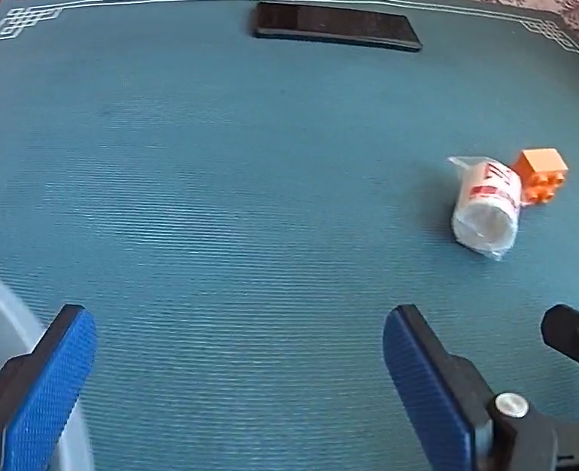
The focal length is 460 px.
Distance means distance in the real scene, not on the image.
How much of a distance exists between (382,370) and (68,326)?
14.6 centimetres

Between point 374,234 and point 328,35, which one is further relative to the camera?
point 328,35

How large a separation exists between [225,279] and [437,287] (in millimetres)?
110

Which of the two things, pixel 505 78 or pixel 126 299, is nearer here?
pixel 126 299

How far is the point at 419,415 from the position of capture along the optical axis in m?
0.094

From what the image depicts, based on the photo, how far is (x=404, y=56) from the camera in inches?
15.89

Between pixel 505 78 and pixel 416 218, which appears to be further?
pixel 505 78

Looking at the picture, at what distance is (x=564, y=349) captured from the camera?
0.553 feet

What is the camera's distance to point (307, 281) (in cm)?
23.3

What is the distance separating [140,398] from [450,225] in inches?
7.65

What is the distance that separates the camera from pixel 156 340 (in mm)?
203

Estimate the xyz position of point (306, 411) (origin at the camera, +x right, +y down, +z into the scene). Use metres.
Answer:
(0.008, 0.075, 0.188)

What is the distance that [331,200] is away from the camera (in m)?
0.271

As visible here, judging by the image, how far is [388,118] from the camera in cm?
33.1

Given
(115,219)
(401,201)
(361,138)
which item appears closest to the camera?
(115,219)

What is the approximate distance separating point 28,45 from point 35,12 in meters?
0.095

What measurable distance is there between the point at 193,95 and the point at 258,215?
5.18 inches

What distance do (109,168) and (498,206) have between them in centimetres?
23.2

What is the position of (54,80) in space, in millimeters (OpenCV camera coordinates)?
(-198, -130, 338)

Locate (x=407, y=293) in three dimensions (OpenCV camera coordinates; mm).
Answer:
(61, 31, 232)

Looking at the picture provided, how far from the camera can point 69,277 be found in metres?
0.218

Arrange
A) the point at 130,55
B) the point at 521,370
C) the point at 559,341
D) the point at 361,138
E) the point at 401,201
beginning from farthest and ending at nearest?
1. the point at 130,55
2. the point at 361,138
3. the point at 401,201
4. the point at 521,370
5. the point at 559,341

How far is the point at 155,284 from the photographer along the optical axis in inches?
8.75
